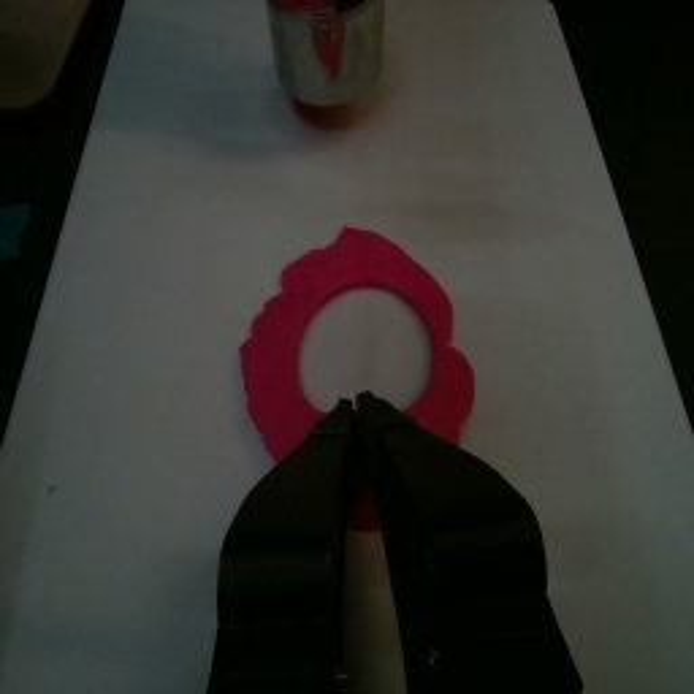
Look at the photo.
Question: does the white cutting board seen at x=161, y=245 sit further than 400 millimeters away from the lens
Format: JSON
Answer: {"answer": false}

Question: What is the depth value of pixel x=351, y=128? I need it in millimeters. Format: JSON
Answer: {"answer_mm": 203}

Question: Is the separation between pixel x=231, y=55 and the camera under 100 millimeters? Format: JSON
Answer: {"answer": false}

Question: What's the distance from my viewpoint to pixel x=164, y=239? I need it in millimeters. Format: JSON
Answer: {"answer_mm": 180}

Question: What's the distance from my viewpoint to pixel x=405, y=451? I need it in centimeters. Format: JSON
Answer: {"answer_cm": 10.1}

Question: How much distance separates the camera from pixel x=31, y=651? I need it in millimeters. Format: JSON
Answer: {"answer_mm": 124}

